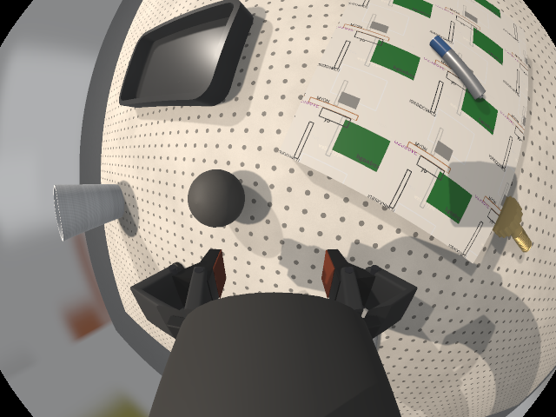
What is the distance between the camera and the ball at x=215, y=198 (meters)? 0.122 meters
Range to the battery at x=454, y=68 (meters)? 0.063 meters
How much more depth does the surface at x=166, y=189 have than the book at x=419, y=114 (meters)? 0.109 meters
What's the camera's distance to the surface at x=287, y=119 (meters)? 0.135 meters
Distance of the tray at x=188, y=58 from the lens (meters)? 0.155 meters
